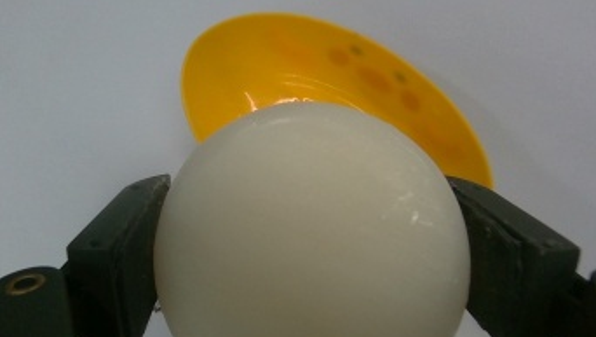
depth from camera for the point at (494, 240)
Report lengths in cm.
7.7 centimeters

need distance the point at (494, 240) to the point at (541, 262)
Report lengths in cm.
1.0 centimeters

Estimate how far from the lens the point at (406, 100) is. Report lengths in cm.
15.2 centimeters

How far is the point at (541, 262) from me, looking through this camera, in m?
0.068 meters

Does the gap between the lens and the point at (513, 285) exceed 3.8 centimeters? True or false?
true

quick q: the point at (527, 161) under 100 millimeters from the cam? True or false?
false

